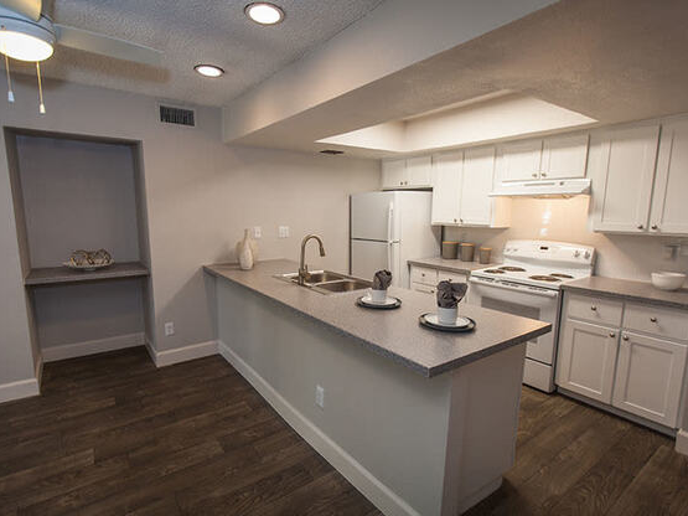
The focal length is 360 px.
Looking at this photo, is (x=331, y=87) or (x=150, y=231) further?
(x=150, y=231)

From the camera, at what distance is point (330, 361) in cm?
201

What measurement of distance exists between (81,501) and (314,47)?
2686mm

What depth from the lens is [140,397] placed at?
8.70 feet

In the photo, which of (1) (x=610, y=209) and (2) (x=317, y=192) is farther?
(2) (x=317, y=192)

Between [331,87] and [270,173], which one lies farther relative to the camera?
[270,173]

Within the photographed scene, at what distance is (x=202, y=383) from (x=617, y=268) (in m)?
3.50

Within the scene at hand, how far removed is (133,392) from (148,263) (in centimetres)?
110

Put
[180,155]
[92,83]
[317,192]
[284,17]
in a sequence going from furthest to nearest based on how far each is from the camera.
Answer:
[317,192]
[180,155]
[92,83]
[284,17]

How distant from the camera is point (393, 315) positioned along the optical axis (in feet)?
6.08

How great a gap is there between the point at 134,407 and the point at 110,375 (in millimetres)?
686

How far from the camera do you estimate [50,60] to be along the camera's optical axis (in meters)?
2.15

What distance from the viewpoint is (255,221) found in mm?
3555

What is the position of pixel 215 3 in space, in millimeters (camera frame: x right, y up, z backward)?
(-582, 1143, -1565)

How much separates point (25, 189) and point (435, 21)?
349 cm

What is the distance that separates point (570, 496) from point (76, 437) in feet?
9.40

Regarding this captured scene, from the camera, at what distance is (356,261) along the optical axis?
429 centimetres

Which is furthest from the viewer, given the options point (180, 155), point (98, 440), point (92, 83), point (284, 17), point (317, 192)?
point (317, 192)

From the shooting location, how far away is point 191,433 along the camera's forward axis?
2.25 metres

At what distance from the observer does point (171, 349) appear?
10.6ft

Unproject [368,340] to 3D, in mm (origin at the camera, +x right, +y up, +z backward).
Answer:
(99, -345, -1501)

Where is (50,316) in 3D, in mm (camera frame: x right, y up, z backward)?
(-2751, -552, -3156)

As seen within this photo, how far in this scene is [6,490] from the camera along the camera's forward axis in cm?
173
